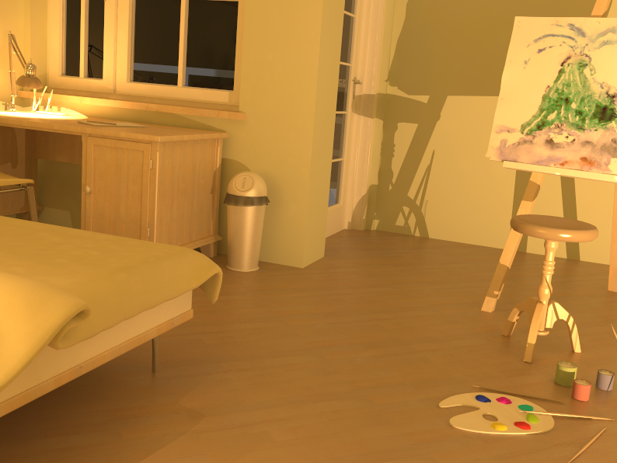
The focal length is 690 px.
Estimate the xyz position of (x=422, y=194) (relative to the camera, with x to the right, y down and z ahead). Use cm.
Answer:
(84, -27, 502)

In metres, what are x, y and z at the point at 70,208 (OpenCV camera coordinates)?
(-1.52, -0.15, 4.48)

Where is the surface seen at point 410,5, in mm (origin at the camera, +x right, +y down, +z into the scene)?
(726, -1610, 4832)

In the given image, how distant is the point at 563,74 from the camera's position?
317 cm

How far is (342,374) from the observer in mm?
2498

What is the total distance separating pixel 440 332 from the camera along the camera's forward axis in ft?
9.87

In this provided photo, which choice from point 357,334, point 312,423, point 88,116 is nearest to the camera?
point 312,423

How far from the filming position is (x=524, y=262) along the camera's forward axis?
450cm

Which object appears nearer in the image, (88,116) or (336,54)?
(336,54)

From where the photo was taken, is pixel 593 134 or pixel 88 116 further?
pixel 88 116

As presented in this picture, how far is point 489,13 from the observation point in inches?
183

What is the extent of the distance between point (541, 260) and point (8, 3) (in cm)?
375

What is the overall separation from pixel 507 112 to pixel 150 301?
6.68 ft

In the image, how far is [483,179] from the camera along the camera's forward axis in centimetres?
483

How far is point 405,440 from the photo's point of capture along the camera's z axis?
2.05 m

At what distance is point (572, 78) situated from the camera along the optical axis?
3.14m

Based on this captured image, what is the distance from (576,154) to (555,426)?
4.58 ft

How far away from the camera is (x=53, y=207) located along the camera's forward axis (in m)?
4.53

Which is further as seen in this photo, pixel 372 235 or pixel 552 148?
pixel 372 235

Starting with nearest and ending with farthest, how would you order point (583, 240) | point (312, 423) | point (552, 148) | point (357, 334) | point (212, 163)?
point (312, 423), point (583, 240), point (357, 334), point (552, 148), point (212, 163)

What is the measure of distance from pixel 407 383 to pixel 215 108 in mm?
2303

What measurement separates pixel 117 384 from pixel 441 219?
3.19 metres

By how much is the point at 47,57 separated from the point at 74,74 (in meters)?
0.23
